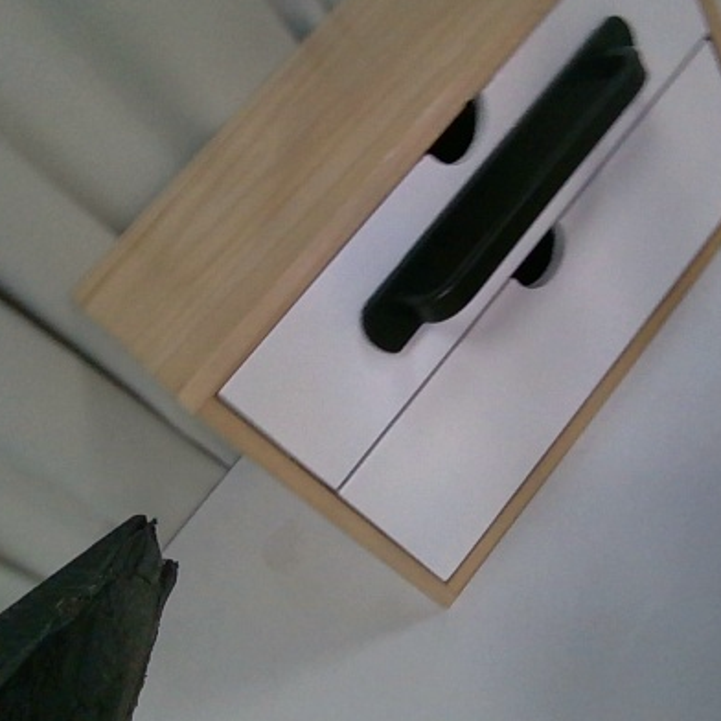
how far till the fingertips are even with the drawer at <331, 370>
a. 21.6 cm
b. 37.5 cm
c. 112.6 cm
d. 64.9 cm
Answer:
a. 21.6 cm
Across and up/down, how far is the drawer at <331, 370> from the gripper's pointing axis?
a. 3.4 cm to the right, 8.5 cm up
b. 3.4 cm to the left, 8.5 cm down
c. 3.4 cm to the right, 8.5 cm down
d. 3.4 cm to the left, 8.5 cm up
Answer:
b. 3.4 cm to the left, 8.5 cm down
